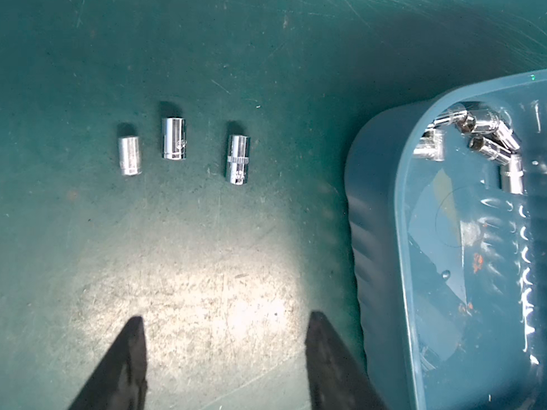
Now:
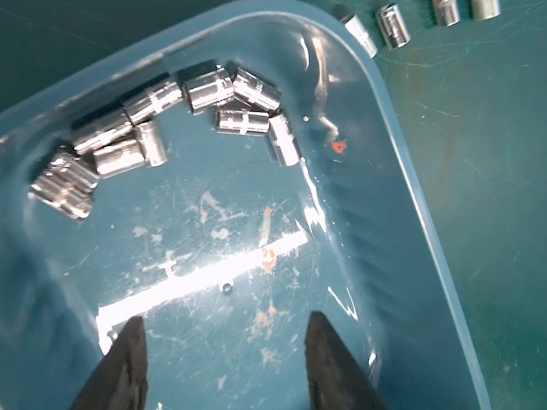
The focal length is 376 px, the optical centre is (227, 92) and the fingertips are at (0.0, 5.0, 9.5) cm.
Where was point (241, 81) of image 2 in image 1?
[503, 122]
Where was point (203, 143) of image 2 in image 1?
[460, 157]
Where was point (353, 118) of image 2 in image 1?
out of view
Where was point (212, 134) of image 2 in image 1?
[466, 153]
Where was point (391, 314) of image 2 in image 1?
out of view
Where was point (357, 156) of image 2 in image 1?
out of view
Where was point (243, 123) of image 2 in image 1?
[496, 151]
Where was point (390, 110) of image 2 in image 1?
out of view
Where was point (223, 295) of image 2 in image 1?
[442, 279]
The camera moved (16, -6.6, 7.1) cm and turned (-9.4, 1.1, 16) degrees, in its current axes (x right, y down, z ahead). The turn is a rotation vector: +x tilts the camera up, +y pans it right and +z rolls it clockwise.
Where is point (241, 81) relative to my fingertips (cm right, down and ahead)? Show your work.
Match in image 1: (503, 122)
Lens distortion: small
Without the rotation = (503, 122) rotated by (9.4, -1.1, -16) degrees = (486, -16)
Disparity in x = 486 − 241 = 245 px
Pixels from centre = 486 − 227 = 259 px
Depth = (focal length × move right − pixels from centre × move ahead) ÷ disparity = (376 × 16 − 259 × 7.1) ÷ 245 = (6016 − 1838.9) ÷ 245 = 4177.1 ÷ 245 = 17.0 cm
Right of the camera = (x − centre x) × depth ÷ focal length = (241 − 227) × 17.0 ÷ 376 = 0.6 cm
Down from the camera = (y − centre y) × depth ÷ focal length = (81 − 92) × 17.0 ÷ 376 = -0.5 cm
Offset = (right, down, depth) − fingertips = (0.6, -0.5, 17.0) − (0.0, 5.0, 9.5) = (0.6, -5.5, 7.5) cm
Would the fingertips close on that exact spot? no
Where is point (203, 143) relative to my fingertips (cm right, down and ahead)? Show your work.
Match in image 1: (460, 157)
Lens distortion: small
Without the rotation = (460, 157) rotated by (9.4, -1.1, -16) degrees = (450, 30)
Disparity in x = 450 − 203 = 247 px
Pixels from centre = 450 − 227 = 223 px
Depth = (focal length × move right − pixels from centre × move ahead) ÷ disparity = (376 × 16 − 223 × 7.1) ÷ 247 = (6016 − 1583.3) ÷ 247 = 4432.7 ÷ 247 = 17.9 cm
Right of the camera = (x − centre x) × depth ÷ focal length = (203 − 227) × 17.9 ÷ 376 = -1.1 cm
Down from the camera = (y − centre y) × depth ÷ focal length = (143 − 92) × 17.9 ÷ 376 = 2.4 cm
Offset = (right, down, depth) − fingertips = (-1.1, 2.4, 17.9) − (0.0, 5.0, 9.5) = (-1.1, -2.6, 8.4) cm
Would the fingertips close on that exact spot? no
